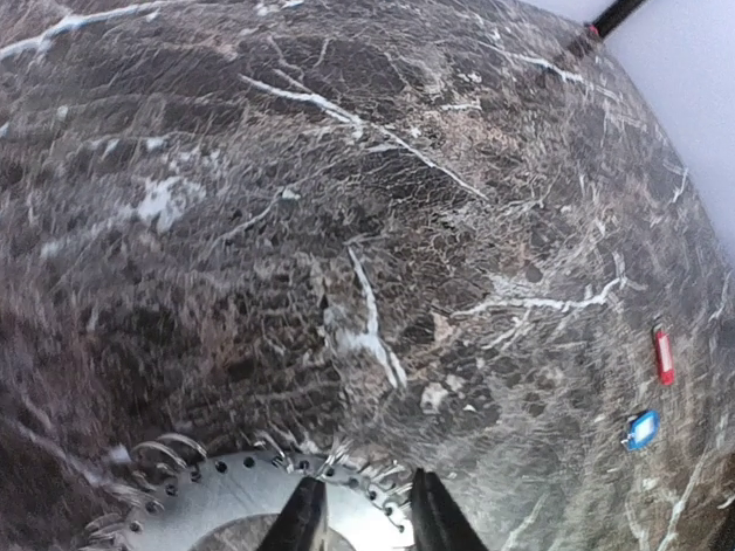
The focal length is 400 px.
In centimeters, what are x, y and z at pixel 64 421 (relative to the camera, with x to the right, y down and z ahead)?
(-12.0, 5.8, 12.0)

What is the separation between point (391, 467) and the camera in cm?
16.8

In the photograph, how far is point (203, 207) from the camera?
174 mm

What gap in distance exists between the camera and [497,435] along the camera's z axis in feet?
0.638

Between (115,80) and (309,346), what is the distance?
0.599 feet

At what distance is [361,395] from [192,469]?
0.262 ft

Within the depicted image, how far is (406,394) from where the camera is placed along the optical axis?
183 mm

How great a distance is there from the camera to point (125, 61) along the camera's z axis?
182mm

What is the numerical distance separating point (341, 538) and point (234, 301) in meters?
0.113

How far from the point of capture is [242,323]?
0.541 feet

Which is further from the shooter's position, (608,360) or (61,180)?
(608,360)

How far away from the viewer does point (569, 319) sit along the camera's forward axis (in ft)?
0.804

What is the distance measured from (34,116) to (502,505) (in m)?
0.326

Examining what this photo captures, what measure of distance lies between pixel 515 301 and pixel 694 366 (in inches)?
10.65

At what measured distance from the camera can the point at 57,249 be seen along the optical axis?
0.140 metres

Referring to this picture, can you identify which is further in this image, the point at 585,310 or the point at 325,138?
the point at 585,310

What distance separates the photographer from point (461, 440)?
0.609ft

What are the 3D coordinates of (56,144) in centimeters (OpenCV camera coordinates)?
(-15.6, -6.7, 15.2)

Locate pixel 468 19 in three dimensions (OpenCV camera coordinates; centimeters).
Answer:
(10.3, -25.9, 34.2)

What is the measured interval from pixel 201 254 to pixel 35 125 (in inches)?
4.85

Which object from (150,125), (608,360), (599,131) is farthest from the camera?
(599,131)

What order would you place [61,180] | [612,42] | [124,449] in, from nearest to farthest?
1. [124,449]
2. [61,180]
3. [612,42]

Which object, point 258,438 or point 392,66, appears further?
point 392,66
